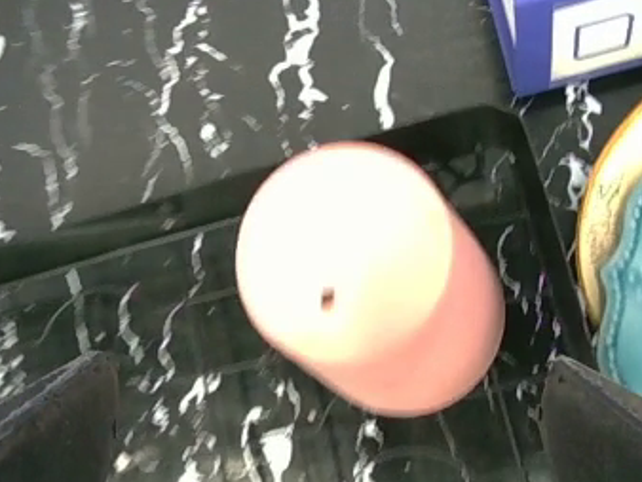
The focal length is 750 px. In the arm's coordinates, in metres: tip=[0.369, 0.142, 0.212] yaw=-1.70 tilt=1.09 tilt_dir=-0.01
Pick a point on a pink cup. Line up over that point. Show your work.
Pink cup: pixel (367, 281)
Going straight down, the gripper lands at: (373, 393)
Error right in the image ≈ 0.001 m
Error up in the image ≈ 0.028 m
Image right, in the arm's axes = (cos(yaw), sin(yaw)) = (cos(-1.70), sin(-1.70)) = (-0.129, -0.992)
Image up, in the arm's axes = (-sin(yaw), cos(yaw)) = (0.992, -0.129)
Move = error right × image right + error up × image up = 0.001 × (-0.129, -0.992) + 0.028 × (0.992, -0.129) = (0.028, -0.005) m
Goal = tip + move = (0.369, 0.142) + (0.028, -0.005) = (0.397, 0.137) m
Length of the move = √(0.028² + (-0.005)²) = 0.028 m
Lined up before moving (within 0.02 m)? 0.028 ≥ 0.02, so no
